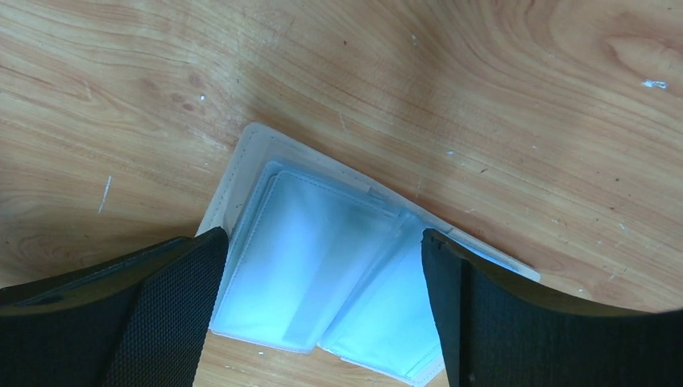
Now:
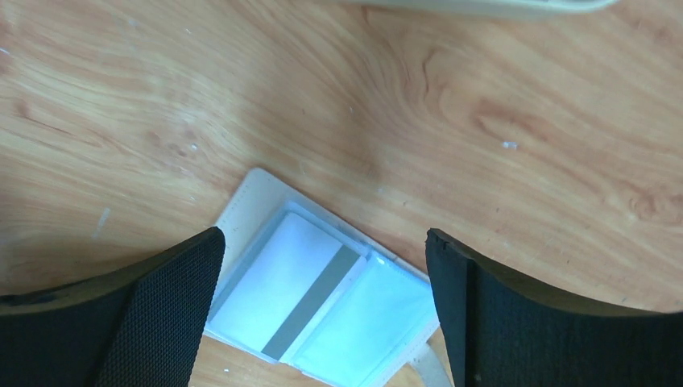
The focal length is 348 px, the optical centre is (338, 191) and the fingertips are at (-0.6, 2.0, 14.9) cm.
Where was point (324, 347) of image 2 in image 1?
[358, 335]
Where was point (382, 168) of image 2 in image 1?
[455, 123]
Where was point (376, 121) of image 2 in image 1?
[450, 54]
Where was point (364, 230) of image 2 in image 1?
[422, 203]
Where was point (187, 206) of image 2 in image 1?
[201, 174]
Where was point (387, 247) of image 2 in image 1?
[453, 224]
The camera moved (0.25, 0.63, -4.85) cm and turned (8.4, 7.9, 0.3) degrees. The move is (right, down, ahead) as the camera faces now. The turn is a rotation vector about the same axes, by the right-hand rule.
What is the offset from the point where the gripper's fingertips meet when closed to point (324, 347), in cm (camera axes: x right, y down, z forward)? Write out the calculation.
Same point in image 1: (358, 335)
Lens distortion: small
With the camera's turn undone = (358, 335) rotated by (-8.4, -7.9, -0.3) degrees = (310, 399)
Parallax in y = 399 - 347 = 52 px
Pixels from centre = 399 - 191 = 208 px
Depth = (focal length × move down - pixels from centre × move ahead) / parallax = (348 × 0.63 - 208 × (-4.85)) / 52 = (219.24 - (-1008.8)) / 52 = 1228.04 / 52 = 23.6 cm
Right of the camera = (x - centre x) × depth / focal length = (324 - 338) × 23.6 / 348 = -0.9 cm
Down from the camera = (y - centre y) × depth / focal length = (347 - 191) × 23.6 / 348 = 10.6 cm
From the fingertips = (right, down, depth) - fingertips = (-0.9, 10.6, 23.6) - (-0.6, 2.0, 14.9) = (-0.3, 8.6, 8.7) cm
Between the fingers? no
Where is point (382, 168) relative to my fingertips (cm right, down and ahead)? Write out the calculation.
Same point in image 1: (455, 123)
Lens distortion: small
With the camera's turn undone = (455, 123) rotated by (-8.4, -7.9, -0.3) degrees = (402, 176)
Parallax in x = 402 - 382 = 20 px
Pixels from centre = 402 - 338 = 64 px
Depth = (focal length × move right - pixels from centre × move ahead) / parallax = (348 × 0.25 - 64 × (-4.85)) / 20 = (87 - (-310.4)) / 20 = 397.4 / 20 = 19.9 cm
Right of the camera = (x - centre x) × depth / focal length = (382 - 338) × 19.9 / 348 = 2.5 cm
Down from the camera = (y - centre y) × depth / focal length = (168 - 191) × 19.9 / 348 = -1.3 cm
From the fingertips = (right, down, depth) - fingertips = (2.5, -1.3, 19.9) - (-0.6, 2.0, 14.9) = (3.1, -3.3, 5.0) cm
Between the fingers? no
